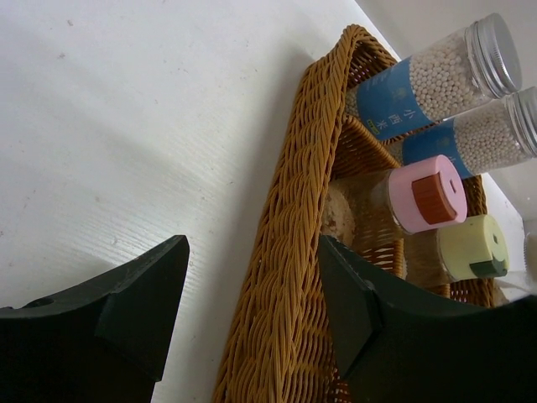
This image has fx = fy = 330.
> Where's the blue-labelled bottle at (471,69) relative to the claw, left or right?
It's right for the blue-labelled bottle at (471,69).
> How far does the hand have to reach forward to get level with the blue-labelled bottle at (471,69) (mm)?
136 mm in the pointing direction.
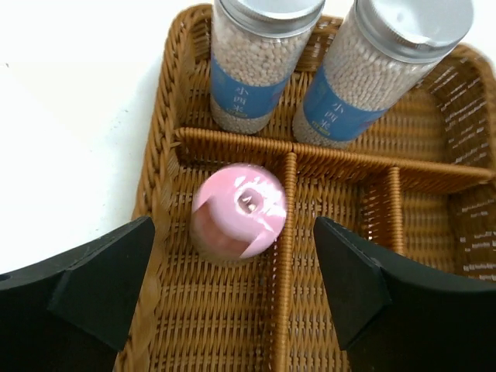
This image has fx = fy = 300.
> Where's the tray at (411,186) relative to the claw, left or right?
It's right for the tray at (411,186).
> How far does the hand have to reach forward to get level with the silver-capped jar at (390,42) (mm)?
69 mm in the pointing direction.
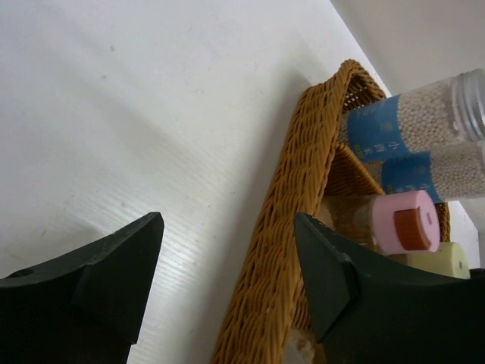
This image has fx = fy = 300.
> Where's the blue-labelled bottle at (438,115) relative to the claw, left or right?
It's right for the blue-labelled bottle at (438,115).
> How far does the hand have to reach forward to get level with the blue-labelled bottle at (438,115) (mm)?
115 mm in the pointing direction.
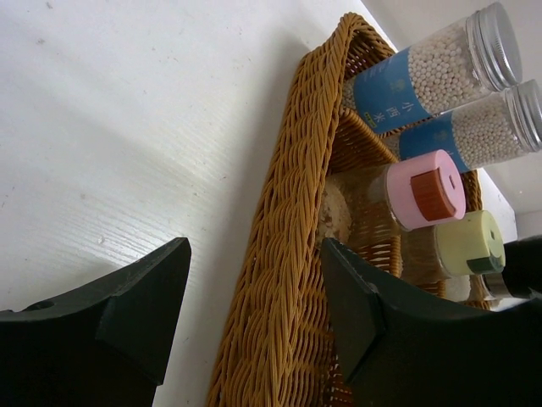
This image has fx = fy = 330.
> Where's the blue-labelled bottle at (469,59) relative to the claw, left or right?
It's right for the blue-labelled bottle at (469,59).
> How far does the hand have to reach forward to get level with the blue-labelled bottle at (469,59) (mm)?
137 mm in the pointing direction.
